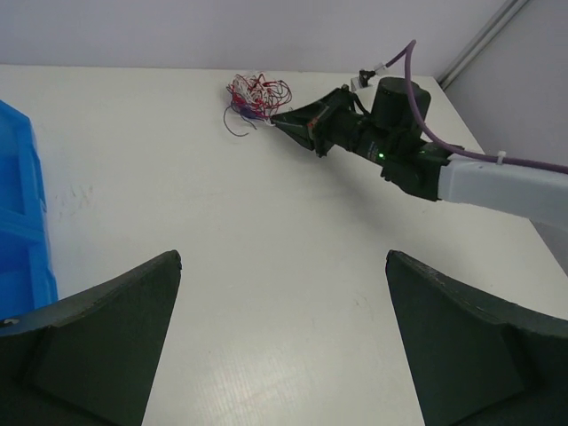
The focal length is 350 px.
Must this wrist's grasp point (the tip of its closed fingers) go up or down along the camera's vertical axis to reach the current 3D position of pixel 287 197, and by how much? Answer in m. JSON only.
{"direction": "up", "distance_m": 0.050}

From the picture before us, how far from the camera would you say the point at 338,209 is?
56.9cm

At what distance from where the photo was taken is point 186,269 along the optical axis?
0.44 m

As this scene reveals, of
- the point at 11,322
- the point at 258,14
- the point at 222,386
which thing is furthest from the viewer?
the point at 258,14

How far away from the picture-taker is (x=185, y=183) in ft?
1.62

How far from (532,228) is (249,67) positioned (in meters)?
0.67

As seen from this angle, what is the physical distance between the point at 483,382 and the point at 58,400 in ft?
0.30

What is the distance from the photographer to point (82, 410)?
0.261 ft

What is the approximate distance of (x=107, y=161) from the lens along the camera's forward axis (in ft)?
1.54

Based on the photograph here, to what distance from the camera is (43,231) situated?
0.35 m

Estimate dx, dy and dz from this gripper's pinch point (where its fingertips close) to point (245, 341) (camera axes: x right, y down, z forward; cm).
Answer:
(-4.8, 13.2, 27.3)

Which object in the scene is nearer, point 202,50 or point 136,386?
point 136,386

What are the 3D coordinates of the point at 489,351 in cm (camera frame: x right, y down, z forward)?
(4.4, 2.9, 7.4)

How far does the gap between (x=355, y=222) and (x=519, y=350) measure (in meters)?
0.51

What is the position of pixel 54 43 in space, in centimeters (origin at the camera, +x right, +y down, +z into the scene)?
(-33.2, -25.0, 49.3)

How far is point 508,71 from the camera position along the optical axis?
0.79 m

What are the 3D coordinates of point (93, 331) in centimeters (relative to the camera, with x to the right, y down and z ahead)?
(-4.7, 2.7, 8.3)

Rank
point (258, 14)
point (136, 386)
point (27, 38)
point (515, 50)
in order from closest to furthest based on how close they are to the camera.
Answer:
point (136, 386)
point (27, 38)
point (258, 14)
point (515, 50)

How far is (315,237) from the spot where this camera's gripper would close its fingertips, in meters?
0.38

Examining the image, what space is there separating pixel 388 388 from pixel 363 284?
142mm

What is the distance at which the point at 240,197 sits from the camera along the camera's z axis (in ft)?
1.69

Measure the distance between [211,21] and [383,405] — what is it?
0.61 meters

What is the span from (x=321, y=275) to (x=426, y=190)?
18.4cm

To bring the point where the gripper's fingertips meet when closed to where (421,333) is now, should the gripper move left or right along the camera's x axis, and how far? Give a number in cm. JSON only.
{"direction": "right", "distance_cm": 4.5}

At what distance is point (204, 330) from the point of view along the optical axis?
0.41 meters

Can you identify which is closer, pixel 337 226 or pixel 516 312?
pixel 516 312

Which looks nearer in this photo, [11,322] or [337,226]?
[11,322]
